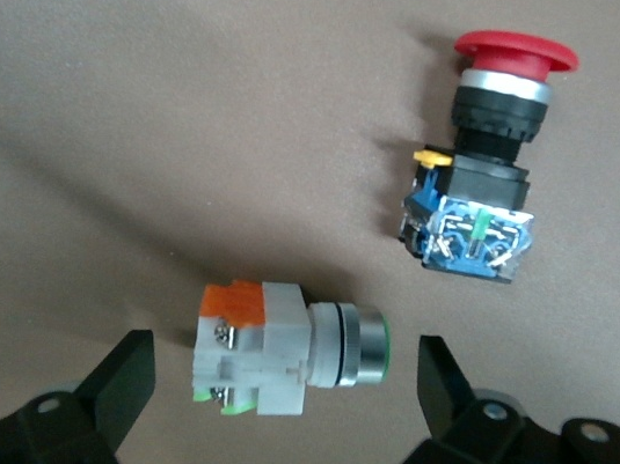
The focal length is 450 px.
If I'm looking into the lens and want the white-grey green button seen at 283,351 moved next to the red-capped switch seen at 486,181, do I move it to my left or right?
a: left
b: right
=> a
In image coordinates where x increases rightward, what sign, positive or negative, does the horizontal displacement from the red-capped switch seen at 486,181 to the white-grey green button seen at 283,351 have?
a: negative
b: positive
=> a
